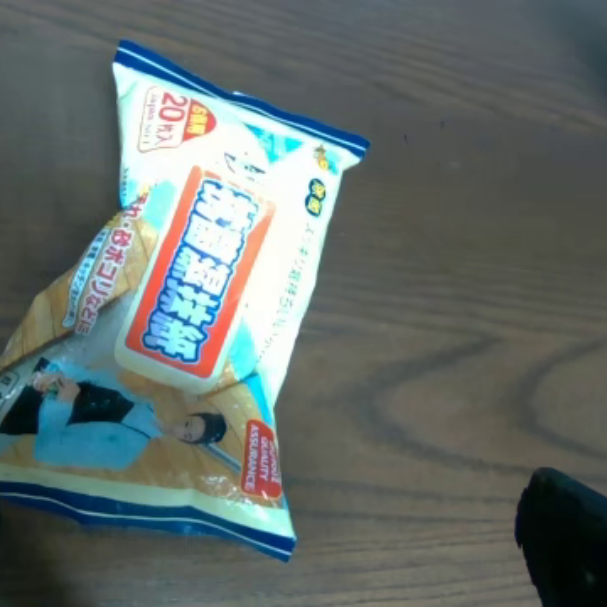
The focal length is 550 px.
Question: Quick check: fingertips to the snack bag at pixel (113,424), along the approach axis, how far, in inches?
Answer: 3.6

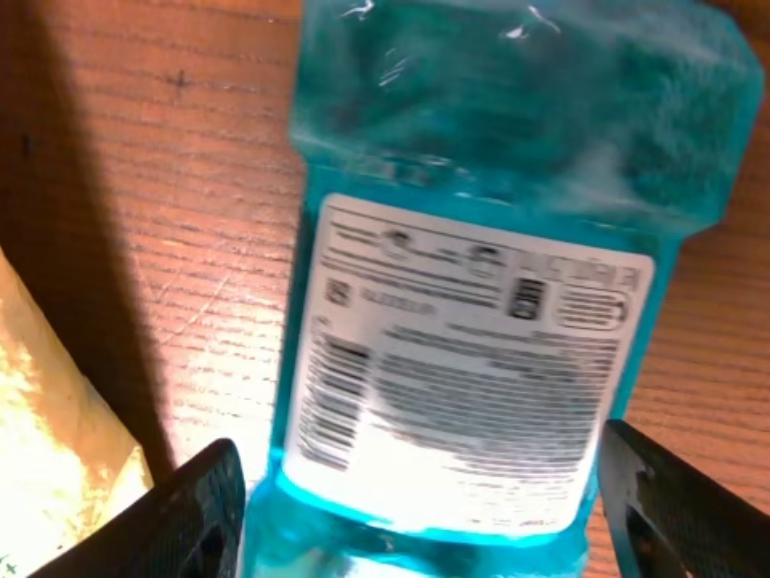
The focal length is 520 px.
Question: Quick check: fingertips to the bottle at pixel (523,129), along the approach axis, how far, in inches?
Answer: 0.3

